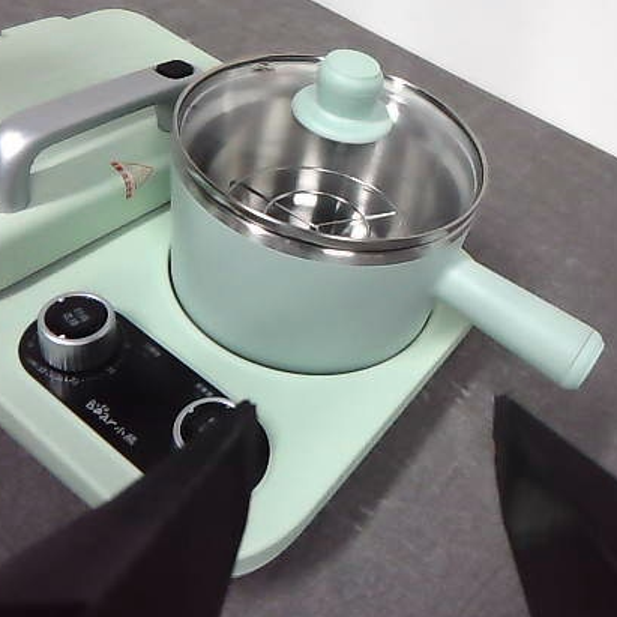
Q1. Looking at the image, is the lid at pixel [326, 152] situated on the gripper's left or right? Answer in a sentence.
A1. The lid at pixel [326, 152] is positioned to the gripper's left.

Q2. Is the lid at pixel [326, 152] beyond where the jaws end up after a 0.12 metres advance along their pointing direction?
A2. yes

